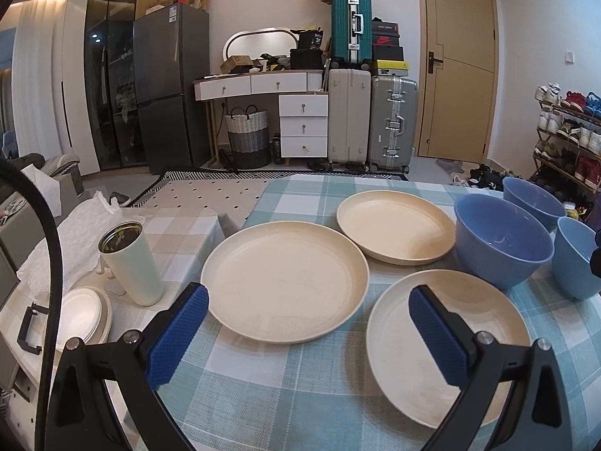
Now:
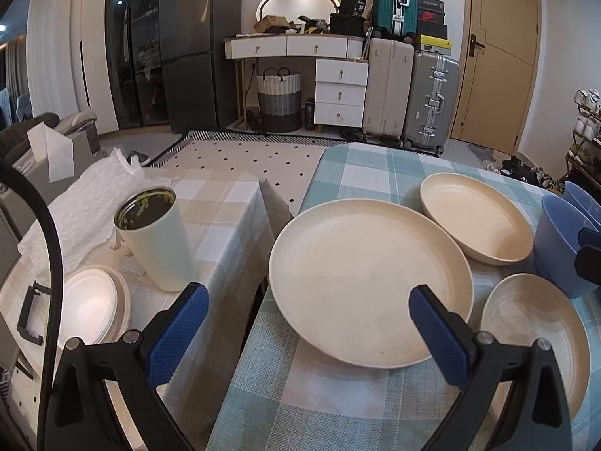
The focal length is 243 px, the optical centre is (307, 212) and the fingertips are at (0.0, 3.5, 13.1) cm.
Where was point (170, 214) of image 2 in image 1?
[139, 240]
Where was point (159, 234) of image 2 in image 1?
[133, 257]
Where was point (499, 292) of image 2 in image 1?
[397, 287]
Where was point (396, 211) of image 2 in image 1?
[311, 229]
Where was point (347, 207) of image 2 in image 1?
[268, 229]
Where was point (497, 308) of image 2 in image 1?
[399, 302]
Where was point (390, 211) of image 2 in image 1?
[306, 229]
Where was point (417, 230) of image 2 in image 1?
[329, 242]
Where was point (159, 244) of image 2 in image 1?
[134, 265]
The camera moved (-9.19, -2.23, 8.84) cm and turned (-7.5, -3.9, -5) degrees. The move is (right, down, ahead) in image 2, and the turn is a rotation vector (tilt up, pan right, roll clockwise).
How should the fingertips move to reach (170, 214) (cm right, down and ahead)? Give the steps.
Match in image 1: (139, 240)
Lens distortion: too large to triangulate
Estimated depth: about 26.1 cm
Right of the camera: about -16.5 cm
Down from the camera: about 0.2 cm
Offset = (right, down, depth) - fingertips = (-16.5, 0.2, 26.1) - (0.0, 3.5, 13.1) = (-16.5, -3.3, 13.0) cm
Is that point where the fingertips would close? no
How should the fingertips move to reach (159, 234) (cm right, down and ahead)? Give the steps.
Match in image 1: (133, 257)
Lens distortion: too large to triangulate
Estimated depth: about 25.8 cm
Right of the camera: about -18.1 cm
Down from the camera: about 2.6 cm
Offset = (right, down, depth) - fingertips = (-18.1, 2.6, 25.8) - (0.0, 3.5, 13.1) = (-18.1, -0.9, 12.7) cm
Is that point where the fingertips would close? no
